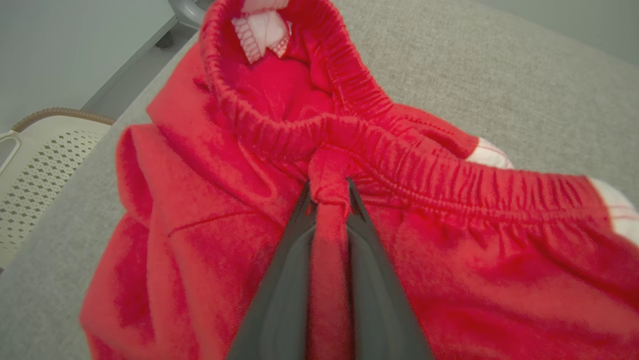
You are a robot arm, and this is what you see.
Check whether the distance from the camera to the spot at (95,54) exceeds 800mm. Return JSON.
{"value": false}
Determine whether the spot at (109,38) is positioned at a distance of less than 200mm from the camera. Return JSON.
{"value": false}
Which lies at the greater depth: the spot at (50,63) or the spot at (108,31)? Return JSON.
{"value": "spot at (108,31)"}
Does the spot at (120,32) fall at a range of less than 900mm from the camera? Return JSON.
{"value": true}
Measure the spot at (95,54) to the spot at (109,38), straight line. Give it in mm. Return JSON.
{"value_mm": 42}
If I'm looking through this camera, how far away is the spot at (68,138)? Give it in mm. Return JSON.
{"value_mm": 419}
I'd like the distance from the camera to the spot at (99,88). Give it in mm. Return JSON.
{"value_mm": 476}
